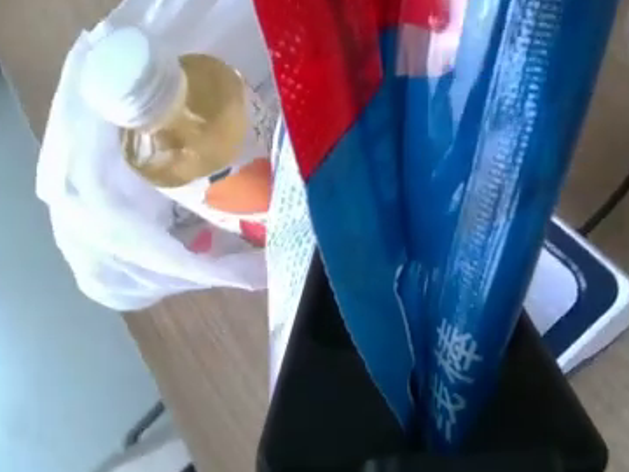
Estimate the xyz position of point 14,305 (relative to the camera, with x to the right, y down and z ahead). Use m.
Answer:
(-0.758, 0.174, 1.486)

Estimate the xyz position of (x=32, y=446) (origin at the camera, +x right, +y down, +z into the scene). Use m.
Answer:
(-0.627, 0.468, 1.315)

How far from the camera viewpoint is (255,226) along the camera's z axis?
320 millimetres

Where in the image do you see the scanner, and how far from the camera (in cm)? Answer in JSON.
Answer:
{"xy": [591, 308], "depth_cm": 23.5}

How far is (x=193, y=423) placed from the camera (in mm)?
376

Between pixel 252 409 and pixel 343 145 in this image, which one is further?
pixel 252 409

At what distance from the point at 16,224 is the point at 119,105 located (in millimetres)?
1545

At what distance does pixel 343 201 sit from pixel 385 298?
14 millimetres

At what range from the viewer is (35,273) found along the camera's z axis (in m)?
1.497

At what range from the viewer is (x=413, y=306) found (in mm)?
67

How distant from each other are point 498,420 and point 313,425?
0.075 feet

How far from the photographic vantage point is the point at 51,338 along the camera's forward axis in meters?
1.405

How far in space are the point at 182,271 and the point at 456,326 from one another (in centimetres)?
28.6

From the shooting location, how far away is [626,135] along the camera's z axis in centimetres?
31.4

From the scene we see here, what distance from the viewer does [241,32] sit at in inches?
16.30

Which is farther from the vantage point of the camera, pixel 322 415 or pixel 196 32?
pixel 196 32

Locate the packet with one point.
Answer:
(458, 124)

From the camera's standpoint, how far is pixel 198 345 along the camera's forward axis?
39.2 cm
